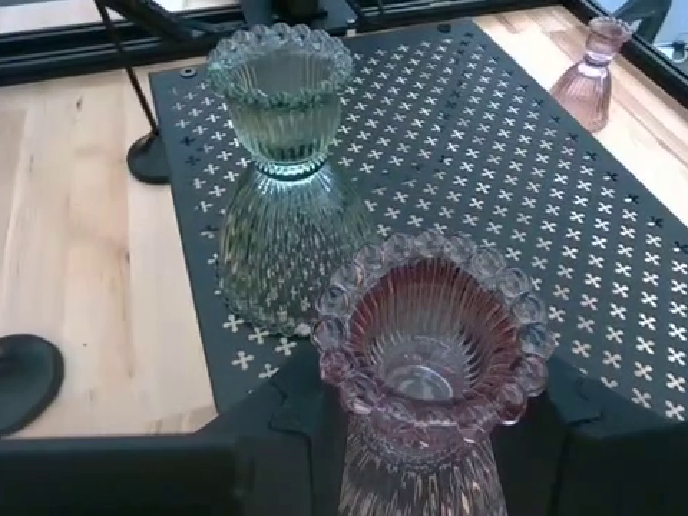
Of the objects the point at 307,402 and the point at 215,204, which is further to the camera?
the point at 215,204

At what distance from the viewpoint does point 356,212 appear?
0.17 meters

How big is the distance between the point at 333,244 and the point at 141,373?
216 mm

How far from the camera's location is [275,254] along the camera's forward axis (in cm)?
15.9

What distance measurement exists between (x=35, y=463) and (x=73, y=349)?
1.095 feet

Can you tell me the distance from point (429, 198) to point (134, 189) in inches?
11.74

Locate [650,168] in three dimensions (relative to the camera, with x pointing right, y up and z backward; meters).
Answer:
(0.293, 0.086, -0.428)

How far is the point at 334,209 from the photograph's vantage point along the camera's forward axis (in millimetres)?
156

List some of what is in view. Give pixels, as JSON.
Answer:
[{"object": "pink glass holder", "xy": [424, 357]}, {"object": "green glass holder", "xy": [283, 164]}]

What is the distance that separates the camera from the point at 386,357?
0.09m

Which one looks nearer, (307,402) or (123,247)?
(307,402)

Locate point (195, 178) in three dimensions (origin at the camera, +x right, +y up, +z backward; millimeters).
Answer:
(-71, 38, -228)

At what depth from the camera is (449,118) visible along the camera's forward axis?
0.838 feet

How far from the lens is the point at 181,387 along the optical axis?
0.31 m

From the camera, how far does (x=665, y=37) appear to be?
2.19 metres

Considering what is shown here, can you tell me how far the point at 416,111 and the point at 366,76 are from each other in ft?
0.14

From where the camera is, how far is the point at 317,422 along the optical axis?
0.06m

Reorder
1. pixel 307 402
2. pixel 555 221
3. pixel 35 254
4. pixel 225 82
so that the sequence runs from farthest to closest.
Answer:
pixel 35 254 → pixel 555 221 → pixel 225 82 → pixel 307 402
